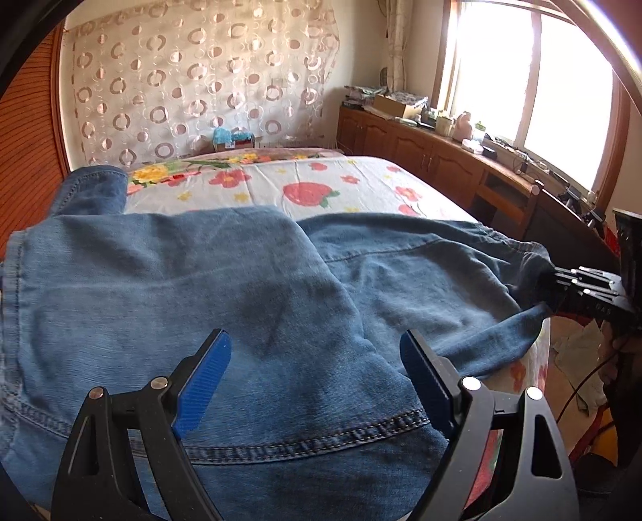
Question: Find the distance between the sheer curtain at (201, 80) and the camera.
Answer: ~122.4 centimeters.

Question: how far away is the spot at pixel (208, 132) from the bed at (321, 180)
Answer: ~167.0 centimeters.

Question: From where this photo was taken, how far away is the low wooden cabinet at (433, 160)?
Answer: ~120.4 centimeters.

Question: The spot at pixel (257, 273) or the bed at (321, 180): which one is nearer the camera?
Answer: The spot at pixel (257, 273).

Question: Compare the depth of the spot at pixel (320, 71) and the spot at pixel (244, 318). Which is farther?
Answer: The spot at pixel (320, 71).

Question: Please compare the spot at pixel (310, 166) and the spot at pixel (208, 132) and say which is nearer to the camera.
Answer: The spot at pixel (310, 166).

